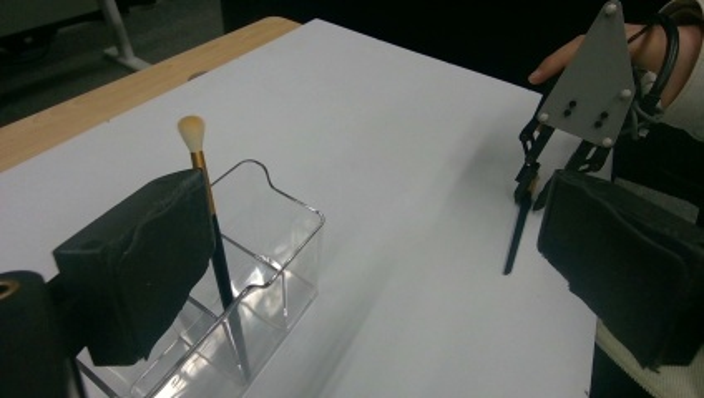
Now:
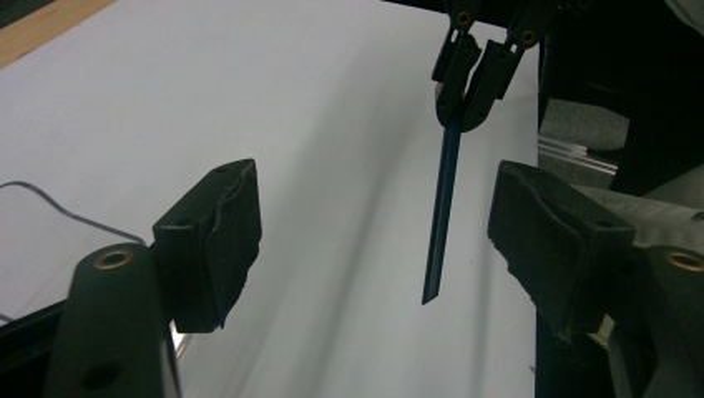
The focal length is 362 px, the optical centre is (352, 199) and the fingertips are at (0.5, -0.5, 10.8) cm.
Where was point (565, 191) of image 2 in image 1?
[648, 208]
